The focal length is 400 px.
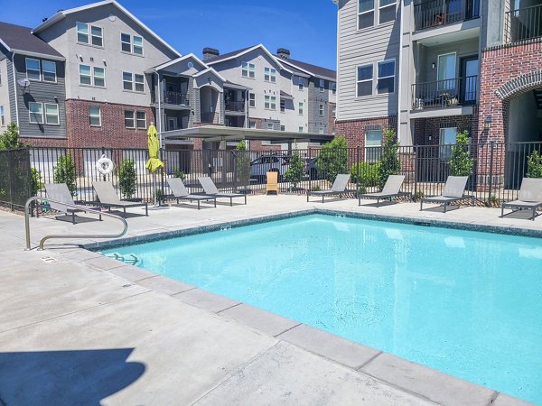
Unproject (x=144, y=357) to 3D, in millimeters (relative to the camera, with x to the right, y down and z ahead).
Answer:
(-976, 1191, 3072)

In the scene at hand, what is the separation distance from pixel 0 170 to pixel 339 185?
35.9 ft

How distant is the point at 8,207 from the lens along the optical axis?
11891 mm

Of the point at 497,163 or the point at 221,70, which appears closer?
the point at 497,163

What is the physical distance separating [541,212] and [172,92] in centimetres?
2979

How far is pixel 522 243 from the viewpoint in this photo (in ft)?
28.3

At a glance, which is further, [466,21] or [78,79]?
[78,79]

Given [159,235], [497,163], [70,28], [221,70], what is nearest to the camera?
[159,235]

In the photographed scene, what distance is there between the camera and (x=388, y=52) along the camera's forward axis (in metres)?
19.2

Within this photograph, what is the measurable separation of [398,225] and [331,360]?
8.47 meters

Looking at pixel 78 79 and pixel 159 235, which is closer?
pixel 159 235

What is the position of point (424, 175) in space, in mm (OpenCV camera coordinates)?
(7057, -1270, 18422)

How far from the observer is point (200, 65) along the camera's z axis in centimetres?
3628

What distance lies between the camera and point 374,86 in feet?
65.0

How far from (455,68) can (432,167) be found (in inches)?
178

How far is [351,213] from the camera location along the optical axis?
39.6 ft

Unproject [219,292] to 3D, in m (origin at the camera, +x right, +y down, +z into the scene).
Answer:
(-0.75, 1.31, 5.80)

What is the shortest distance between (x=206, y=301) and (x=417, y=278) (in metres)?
3.81

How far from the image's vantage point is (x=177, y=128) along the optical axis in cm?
3628

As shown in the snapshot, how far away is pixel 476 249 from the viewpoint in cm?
840

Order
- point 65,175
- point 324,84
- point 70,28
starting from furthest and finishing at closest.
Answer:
point 324,84, point 70,28, point 65,175

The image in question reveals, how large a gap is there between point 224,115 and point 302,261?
3232cm

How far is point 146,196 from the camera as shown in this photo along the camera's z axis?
51.0 feet
